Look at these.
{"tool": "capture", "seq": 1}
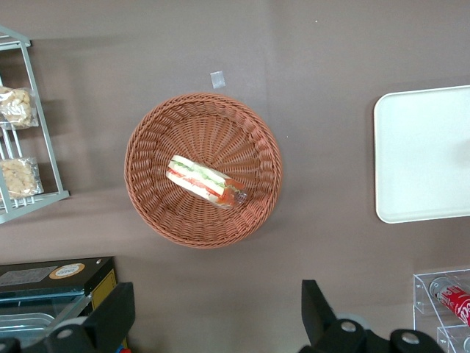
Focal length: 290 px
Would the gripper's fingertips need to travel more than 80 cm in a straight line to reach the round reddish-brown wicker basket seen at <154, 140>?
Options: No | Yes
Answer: No
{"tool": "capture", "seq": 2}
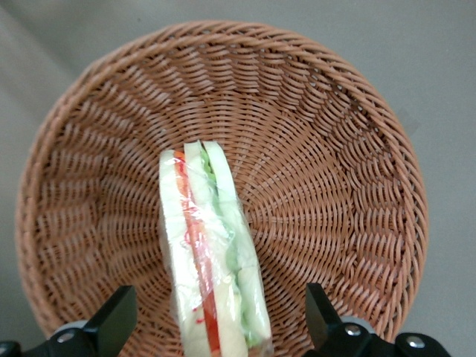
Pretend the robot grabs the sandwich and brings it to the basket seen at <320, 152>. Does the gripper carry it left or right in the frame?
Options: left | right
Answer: right
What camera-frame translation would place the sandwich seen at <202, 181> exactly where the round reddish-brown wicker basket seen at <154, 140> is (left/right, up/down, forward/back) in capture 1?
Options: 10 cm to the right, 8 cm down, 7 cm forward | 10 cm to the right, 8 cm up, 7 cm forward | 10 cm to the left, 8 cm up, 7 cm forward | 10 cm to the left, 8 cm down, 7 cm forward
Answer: 10 cm to the left, 8 cm up, 7 cm forward
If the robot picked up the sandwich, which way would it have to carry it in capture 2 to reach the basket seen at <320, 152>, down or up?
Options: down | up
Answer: up
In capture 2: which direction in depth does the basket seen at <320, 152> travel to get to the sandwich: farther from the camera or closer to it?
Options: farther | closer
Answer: closer
